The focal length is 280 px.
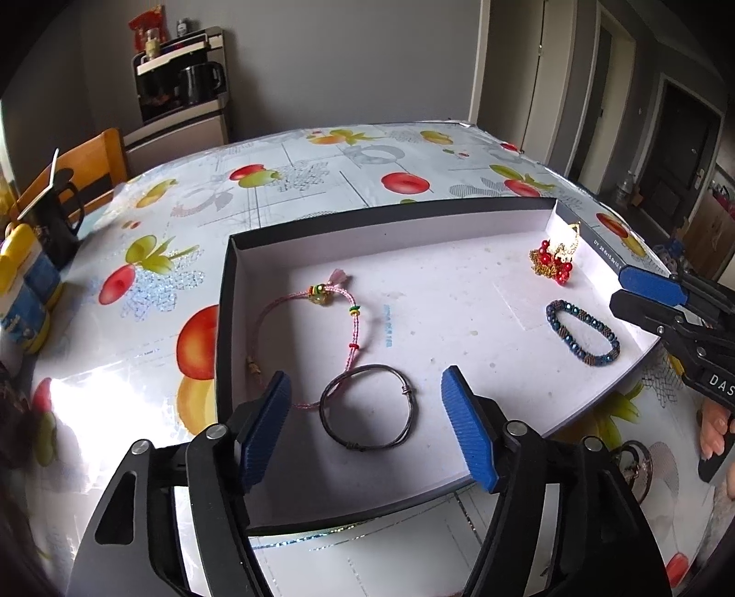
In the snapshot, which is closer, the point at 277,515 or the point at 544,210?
the point at 277,515

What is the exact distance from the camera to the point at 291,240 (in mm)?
183

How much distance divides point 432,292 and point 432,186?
172 millimetres

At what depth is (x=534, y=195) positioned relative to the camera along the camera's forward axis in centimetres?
30.8

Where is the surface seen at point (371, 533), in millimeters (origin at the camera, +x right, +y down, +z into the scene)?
(2, 103, 97)

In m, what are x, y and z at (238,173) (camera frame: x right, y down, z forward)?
(-0.179, -0.181, 0.333)

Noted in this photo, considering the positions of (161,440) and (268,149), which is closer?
(161,440)

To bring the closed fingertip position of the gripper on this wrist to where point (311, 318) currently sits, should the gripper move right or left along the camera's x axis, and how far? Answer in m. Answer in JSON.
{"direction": "left", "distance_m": 0.034}

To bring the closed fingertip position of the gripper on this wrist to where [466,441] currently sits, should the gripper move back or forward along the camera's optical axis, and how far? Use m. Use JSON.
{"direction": "back", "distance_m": 0.046}

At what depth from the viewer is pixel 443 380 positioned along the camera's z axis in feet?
0.380

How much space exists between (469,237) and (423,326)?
106 mm

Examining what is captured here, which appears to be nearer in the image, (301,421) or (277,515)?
(277,515)

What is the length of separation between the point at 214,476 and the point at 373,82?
147.7 cm

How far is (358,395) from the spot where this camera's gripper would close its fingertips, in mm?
16

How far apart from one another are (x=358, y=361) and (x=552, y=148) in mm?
2439

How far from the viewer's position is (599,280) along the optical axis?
0.631 feet

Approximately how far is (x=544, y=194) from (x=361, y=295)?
1.044 ft

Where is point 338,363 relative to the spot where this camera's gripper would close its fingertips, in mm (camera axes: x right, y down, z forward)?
(-16, -2, 22)

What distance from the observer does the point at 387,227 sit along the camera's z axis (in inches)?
7.83

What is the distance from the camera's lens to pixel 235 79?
822 millimetres

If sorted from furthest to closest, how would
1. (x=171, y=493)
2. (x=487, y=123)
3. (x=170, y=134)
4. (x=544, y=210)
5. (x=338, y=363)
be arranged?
(x=487, y=123), (x=170, y=134), (x=544, y=210), (x=338, y=363), (x=171, y=493)

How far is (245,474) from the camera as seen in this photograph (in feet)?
0.207

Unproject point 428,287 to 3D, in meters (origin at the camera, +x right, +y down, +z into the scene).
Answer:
(0.042, -0.011, 0.189)

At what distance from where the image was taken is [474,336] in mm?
164

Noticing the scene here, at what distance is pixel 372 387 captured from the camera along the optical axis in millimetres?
143

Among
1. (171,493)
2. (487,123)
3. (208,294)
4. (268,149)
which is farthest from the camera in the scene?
(487,123)

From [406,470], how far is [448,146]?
1.528ft
